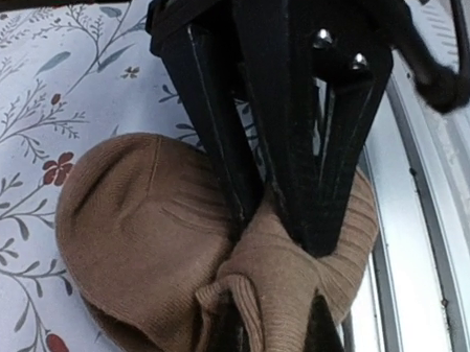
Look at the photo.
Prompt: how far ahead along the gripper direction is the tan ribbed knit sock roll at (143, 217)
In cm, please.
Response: Roughly 3.1 cm.

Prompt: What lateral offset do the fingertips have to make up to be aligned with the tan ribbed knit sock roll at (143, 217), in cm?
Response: Roughly 4.7 cm to the left for the tan ribbed knit sock roll at (143, 217).

